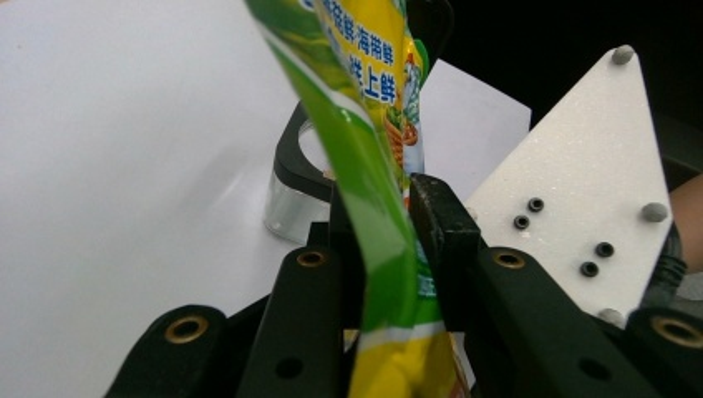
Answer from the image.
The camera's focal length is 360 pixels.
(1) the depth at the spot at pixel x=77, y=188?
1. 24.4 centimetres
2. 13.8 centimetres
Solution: 1
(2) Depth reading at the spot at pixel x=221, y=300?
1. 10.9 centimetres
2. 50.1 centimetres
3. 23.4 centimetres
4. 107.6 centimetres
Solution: 3
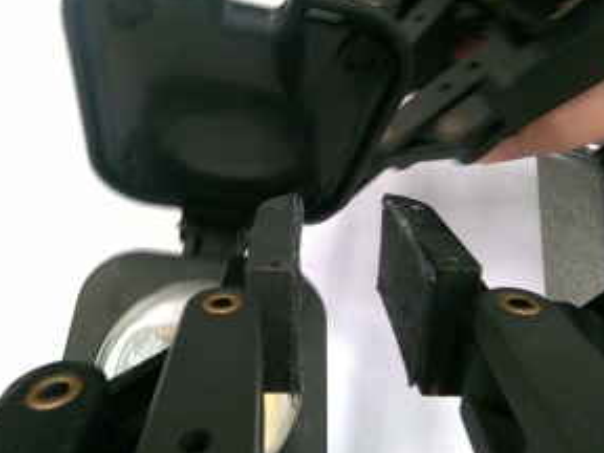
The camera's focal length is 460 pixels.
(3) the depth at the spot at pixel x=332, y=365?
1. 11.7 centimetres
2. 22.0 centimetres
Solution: 2
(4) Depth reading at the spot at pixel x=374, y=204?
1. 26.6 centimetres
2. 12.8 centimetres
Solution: 1
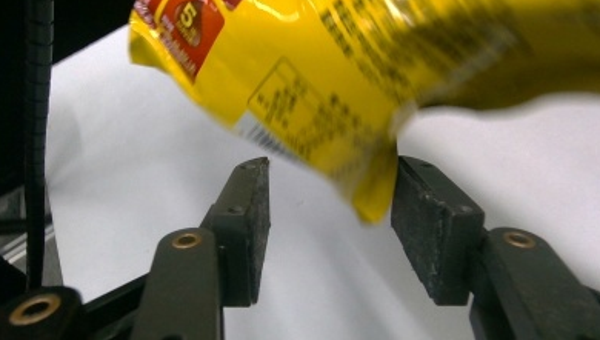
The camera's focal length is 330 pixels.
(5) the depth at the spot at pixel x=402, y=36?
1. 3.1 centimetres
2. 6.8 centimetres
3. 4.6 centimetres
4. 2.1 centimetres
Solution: 2
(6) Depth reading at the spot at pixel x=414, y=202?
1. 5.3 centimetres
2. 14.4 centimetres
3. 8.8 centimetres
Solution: 3
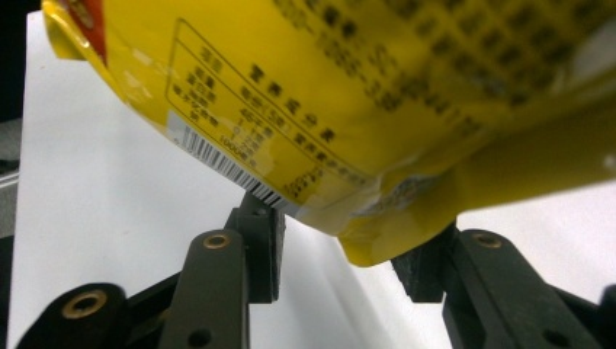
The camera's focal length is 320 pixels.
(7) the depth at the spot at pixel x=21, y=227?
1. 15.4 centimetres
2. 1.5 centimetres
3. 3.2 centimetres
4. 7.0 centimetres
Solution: 1
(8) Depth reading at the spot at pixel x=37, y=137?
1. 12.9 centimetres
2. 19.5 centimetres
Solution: 2
